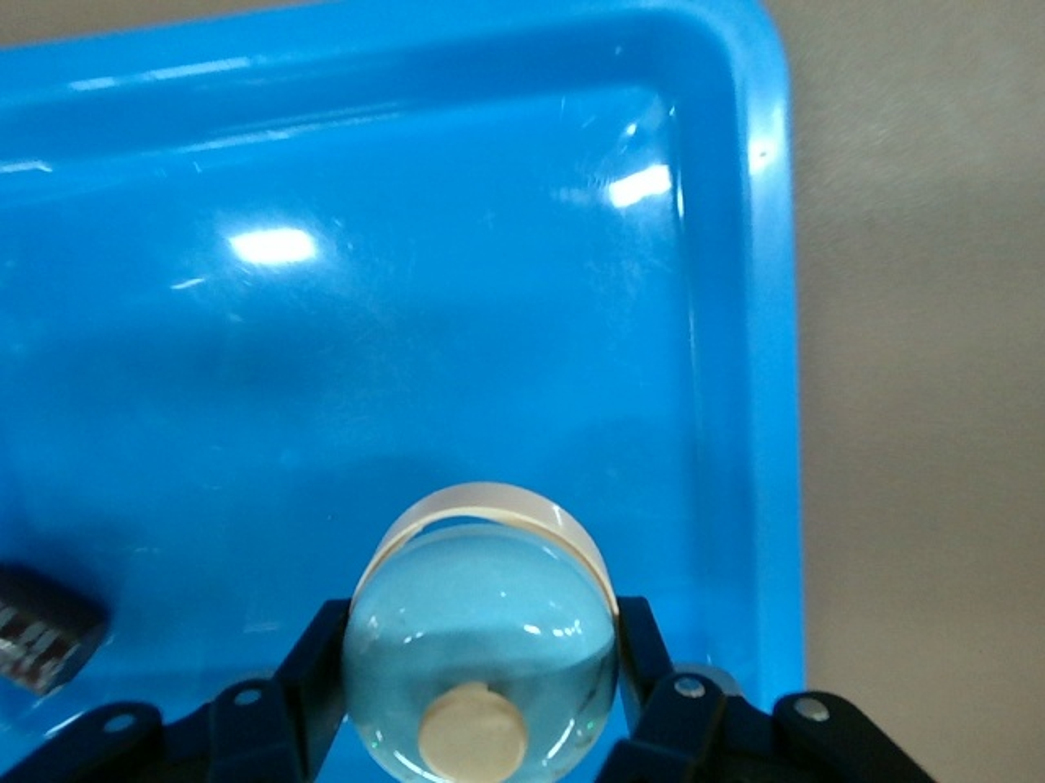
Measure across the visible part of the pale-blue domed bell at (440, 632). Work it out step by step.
Actual span ≈ 5.6 cm
Edge pixels: (345, 632), (618, 632)
Apparent span = 618 − 345 = 273 px
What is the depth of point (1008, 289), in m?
0.202
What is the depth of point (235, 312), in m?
0.216
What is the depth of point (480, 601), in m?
0.119
